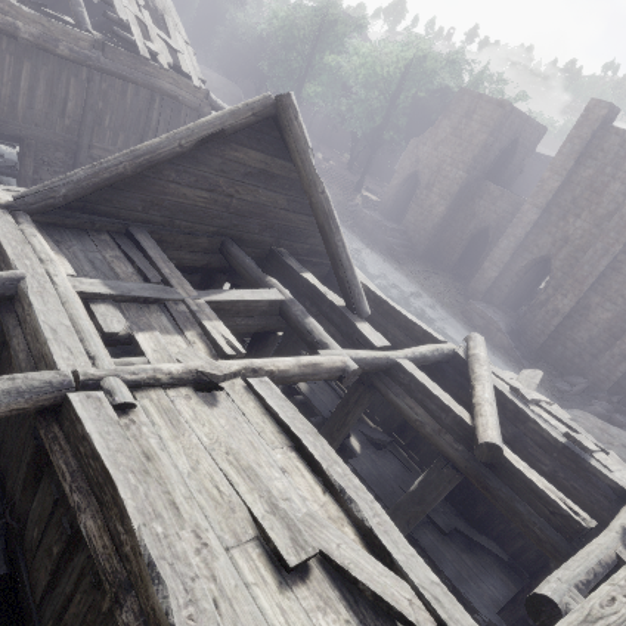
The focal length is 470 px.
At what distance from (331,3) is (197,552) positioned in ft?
160

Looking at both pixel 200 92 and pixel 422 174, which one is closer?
pixel 200 92

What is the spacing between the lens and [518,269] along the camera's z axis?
31.9m

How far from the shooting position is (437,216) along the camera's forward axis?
36242mm

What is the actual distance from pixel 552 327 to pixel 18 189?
93.9 ft

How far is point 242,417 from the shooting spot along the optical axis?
5.92 meters

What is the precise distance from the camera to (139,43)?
53.8 feet

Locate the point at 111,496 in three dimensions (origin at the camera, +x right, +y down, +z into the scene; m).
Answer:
(-1.88, 1.71, 4.06)

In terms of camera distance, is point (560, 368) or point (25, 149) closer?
point (25, 149)

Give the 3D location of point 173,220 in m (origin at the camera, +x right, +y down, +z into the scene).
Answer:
(-2.97, -1.90, 10.00)

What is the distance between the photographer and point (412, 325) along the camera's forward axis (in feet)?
40.1

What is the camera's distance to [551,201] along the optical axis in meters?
30.8

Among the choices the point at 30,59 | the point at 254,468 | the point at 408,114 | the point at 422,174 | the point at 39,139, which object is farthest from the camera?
the point at 408,114

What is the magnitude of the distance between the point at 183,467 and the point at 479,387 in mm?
6559

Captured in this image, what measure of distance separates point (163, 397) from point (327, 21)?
46715mm

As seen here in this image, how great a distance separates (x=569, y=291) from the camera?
2921 centimetres

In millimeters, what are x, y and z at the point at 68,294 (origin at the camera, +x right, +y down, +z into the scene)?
(-3364, -242, 6255)

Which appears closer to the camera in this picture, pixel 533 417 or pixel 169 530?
pixel 169 530

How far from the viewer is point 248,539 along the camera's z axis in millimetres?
4315

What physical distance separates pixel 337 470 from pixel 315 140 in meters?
59.0

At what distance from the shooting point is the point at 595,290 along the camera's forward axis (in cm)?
2856

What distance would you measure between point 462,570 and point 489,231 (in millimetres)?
28412

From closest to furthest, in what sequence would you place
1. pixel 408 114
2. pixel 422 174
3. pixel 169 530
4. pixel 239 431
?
pixel 169 530
pixel 239 431
pixel 422 174
pixel 408 114
